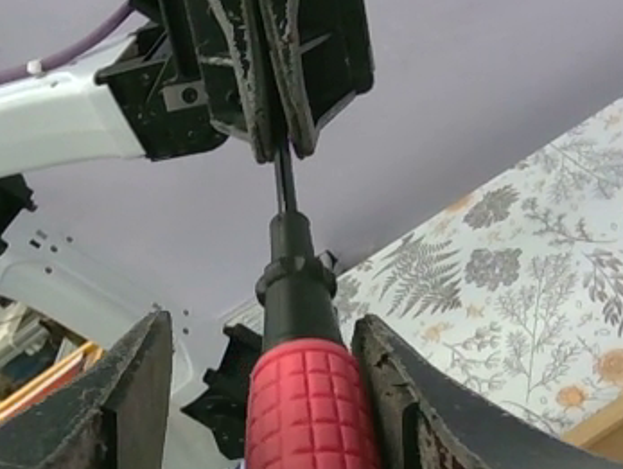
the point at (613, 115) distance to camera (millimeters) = 728
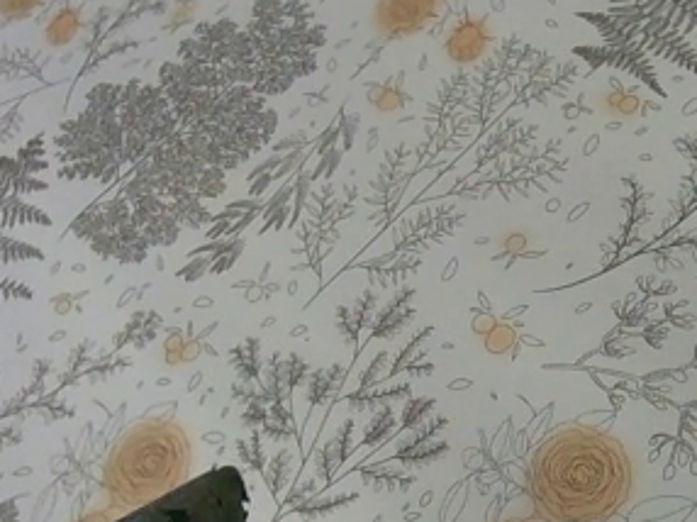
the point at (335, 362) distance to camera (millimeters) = 401
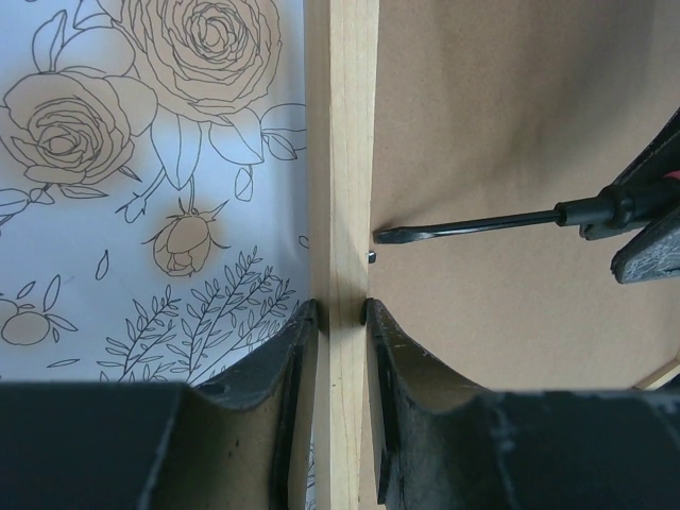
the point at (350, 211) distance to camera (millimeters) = 129
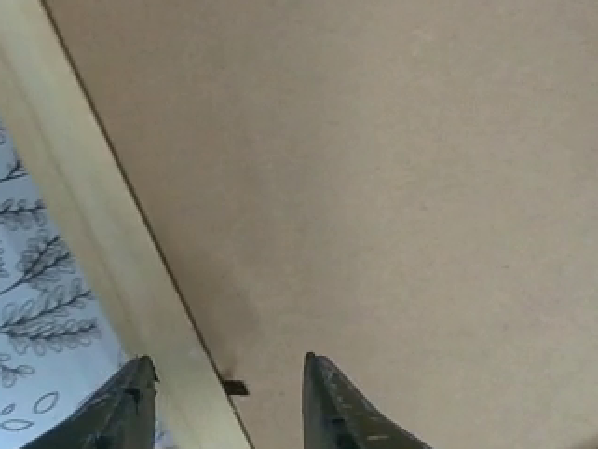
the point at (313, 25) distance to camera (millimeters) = 145
